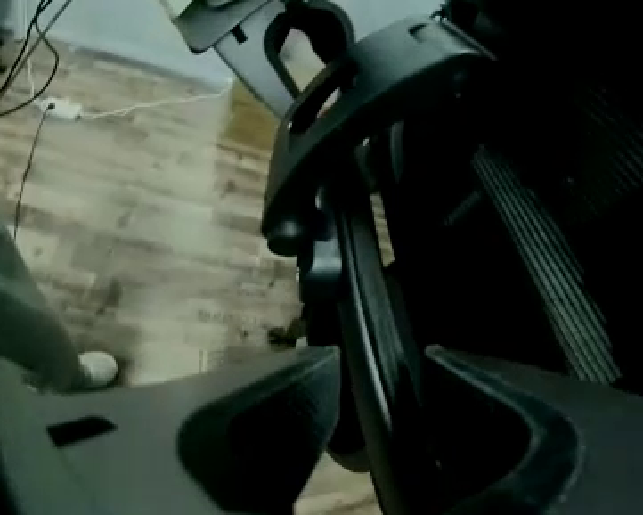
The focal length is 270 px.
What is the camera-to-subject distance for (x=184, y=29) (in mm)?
126

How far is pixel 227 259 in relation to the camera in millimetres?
1105

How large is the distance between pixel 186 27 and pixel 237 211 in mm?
1145

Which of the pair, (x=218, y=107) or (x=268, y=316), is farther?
(x=218, y=107)

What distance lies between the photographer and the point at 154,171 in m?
1.140

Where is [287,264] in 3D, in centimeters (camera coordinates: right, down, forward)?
(-15.0, 3.3, 121.4)

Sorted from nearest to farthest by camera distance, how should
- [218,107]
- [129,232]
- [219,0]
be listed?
[219,0], [129,232], [218,107]

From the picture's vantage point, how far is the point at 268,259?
3.889 feet

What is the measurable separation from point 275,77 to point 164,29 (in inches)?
78.07

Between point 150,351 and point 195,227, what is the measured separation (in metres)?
0.509

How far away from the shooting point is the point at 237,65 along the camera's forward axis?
0.149m

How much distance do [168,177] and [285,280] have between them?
0.715 metres

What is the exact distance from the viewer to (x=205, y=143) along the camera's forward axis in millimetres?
1335

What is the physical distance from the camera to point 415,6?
1150 mm

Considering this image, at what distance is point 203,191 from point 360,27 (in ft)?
4.479

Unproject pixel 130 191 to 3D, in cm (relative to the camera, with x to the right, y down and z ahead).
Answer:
(-82.6, -25.1, 105.3)

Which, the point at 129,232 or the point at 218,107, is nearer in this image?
the point at 129,232

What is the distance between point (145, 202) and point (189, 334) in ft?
1.897

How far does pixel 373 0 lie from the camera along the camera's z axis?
3.781 ft

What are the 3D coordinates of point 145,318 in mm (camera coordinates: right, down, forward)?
(-606, 217, 883)

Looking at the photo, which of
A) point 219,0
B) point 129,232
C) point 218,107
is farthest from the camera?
point 218,107

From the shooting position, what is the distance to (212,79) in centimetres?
158.6
